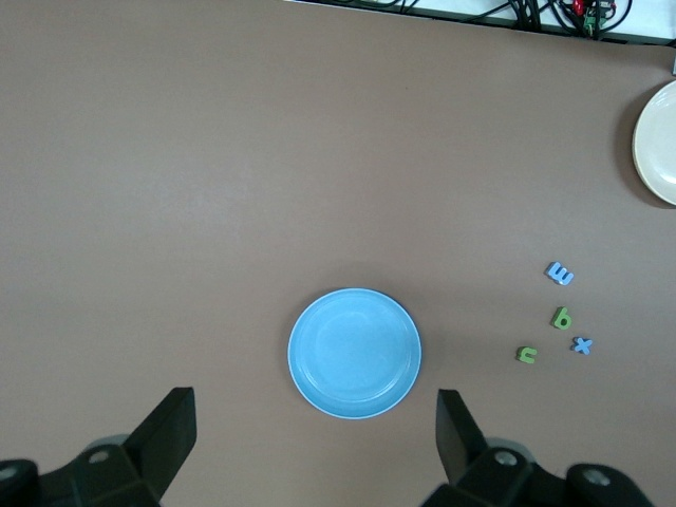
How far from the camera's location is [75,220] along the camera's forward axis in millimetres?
618

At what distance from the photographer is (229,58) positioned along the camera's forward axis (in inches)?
24.23

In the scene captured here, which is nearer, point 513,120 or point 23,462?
point 23,462

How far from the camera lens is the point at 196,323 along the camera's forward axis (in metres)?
0.631

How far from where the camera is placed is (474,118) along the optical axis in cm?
63.0

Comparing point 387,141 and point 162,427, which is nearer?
point 162,427

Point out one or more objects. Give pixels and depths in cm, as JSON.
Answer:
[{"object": "blue plate", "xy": [353, 354], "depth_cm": 63.2}]

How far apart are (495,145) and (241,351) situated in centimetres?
50.8

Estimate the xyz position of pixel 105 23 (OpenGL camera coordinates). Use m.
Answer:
(-0.354, 0.351, -0.608)

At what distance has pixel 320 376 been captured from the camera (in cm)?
63.2

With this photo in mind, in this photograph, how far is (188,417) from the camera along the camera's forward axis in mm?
146

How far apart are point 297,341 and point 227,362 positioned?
0.116 m

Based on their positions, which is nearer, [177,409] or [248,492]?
[177,409]

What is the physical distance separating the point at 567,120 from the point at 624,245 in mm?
217

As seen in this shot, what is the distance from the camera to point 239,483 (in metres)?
0.642

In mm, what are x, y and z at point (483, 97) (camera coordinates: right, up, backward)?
(219, 248, -629)

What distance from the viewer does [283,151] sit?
0.623 m

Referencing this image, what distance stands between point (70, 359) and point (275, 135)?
1.536 feet
